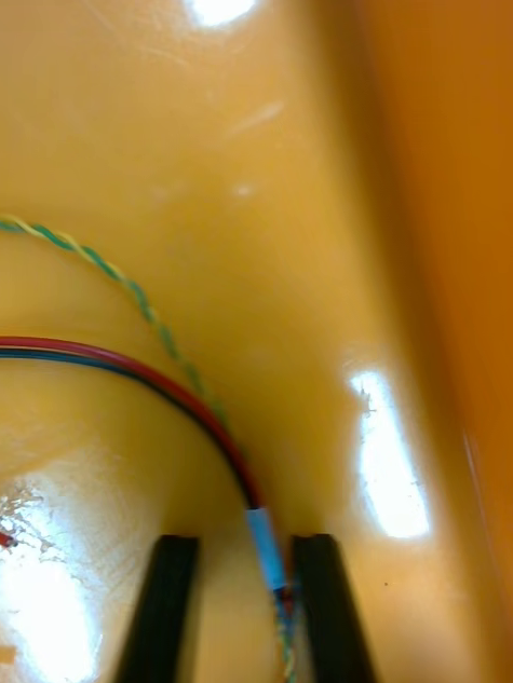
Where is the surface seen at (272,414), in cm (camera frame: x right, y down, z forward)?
(0.3, 1.6, 9.3)

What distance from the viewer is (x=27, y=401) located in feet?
0.29

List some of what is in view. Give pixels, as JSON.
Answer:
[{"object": "red cable", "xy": [159, 379]}]

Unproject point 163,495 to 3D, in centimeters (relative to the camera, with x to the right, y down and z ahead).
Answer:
(-2.1, 3.5, 9.6)

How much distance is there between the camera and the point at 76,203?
0.08m

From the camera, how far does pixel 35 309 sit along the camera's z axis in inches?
3.26

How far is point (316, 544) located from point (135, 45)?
0.11 metres

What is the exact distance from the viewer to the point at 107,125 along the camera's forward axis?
0.246 feet

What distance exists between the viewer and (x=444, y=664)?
117 mm

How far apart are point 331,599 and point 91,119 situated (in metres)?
0.10

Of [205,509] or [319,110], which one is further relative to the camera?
[205,509]

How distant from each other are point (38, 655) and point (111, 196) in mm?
114

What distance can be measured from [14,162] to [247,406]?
0.07 metres

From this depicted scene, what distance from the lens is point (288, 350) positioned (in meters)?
0.09

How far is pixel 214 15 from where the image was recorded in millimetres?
72

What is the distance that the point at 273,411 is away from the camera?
0.09 meters

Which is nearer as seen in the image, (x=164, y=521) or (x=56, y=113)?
(x=56, y=113)
